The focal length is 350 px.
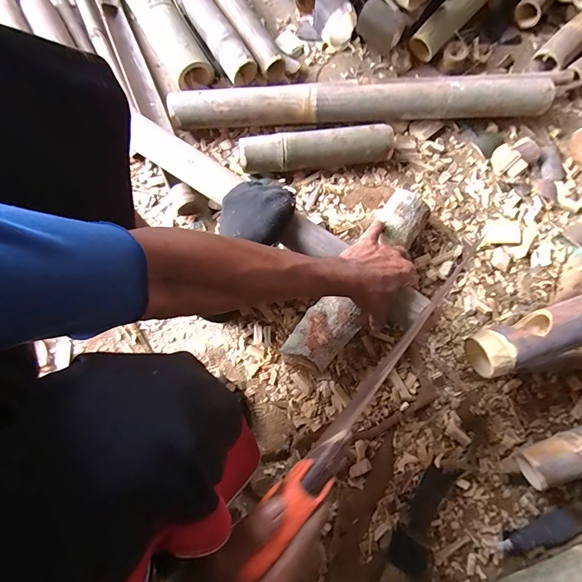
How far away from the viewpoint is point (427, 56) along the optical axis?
654 mm

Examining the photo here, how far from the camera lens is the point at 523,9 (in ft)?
2.14

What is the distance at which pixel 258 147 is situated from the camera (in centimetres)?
58.2

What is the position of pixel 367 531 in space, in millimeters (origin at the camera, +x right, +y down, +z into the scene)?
(116, 366, 532)

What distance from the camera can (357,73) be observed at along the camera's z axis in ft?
2.21

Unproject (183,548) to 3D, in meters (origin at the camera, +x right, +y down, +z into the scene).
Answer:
(-0.066, 0.159, 0.215)

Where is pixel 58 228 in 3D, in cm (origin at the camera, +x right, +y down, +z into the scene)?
(-14.3, -3.9, 21.5)

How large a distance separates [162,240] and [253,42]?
514mm

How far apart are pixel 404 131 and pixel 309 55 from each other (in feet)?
0.78

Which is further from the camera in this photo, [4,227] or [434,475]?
[434,475]

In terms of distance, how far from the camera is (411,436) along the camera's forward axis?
558 mm

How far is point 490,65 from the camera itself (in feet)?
2.22

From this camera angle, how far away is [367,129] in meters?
0.59

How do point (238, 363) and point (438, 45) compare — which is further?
point (438, 45)

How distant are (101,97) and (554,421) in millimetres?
746

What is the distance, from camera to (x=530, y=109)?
607mm

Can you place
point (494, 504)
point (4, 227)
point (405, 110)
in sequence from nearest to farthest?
point (4, 227) → point (494, 504) → point (405, 110)

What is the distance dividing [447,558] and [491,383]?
0.888 feet

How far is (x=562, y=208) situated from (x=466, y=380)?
1.172ft

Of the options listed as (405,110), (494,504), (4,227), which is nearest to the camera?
(4,227)

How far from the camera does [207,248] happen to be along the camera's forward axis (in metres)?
0.31

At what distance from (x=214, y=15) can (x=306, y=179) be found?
33.8 cm
